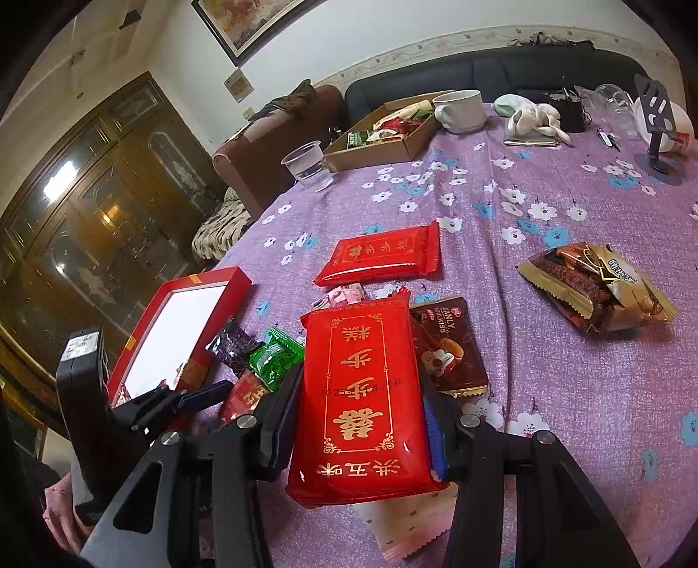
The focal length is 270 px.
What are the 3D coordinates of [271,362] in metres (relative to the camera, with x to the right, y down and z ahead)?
(-0.066, 0.049, 0.199)

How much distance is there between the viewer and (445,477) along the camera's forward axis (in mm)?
63

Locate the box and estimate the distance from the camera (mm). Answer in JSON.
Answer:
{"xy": [175, 323], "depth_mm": 344}

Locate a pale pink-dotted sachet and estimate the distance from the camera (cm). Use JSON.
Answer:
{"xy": [402, 524], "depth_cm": 10.2}

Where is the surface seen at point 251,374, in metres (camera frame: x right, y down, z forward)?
(-0.091, 0.064, 0.215)

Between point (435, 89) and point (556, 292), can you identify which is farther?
point (435, 89)

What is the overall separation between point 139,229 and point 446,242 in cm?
320.5

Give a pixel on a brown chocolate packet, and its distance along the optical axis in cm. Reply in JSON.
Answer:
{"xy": [449, 345], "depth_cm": 14.7}

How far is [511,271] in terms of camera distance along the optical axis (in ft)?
0.56

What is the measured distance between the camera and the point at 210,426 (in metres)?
0.20

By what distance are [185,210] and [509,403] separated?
3382mm

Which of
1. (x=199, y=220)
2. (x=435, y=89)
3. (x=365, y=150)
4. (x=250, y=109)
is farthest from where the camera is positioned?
(x=199, y=220)

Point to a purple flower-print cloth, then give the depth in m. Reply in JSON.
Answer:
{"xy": [545, 393], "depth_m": 0.113}

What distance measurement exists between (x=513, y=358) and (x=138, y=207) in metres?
3.32

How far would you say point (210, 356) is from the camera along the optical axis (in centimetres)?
25.4

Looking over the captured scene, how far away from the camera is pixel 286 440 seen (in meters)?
0.08

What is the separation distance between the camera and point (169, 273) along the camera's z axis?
2540 millimetres

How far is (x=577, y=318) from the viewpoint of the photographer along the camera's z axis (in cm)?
11.0

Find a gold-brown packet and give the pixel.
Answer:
[598, 289]

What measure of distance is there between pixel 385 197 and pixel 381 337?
229 millimetres

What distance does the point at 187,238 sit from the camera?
2.65m

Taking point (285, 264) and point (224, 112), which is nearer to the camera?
point (285, 264)
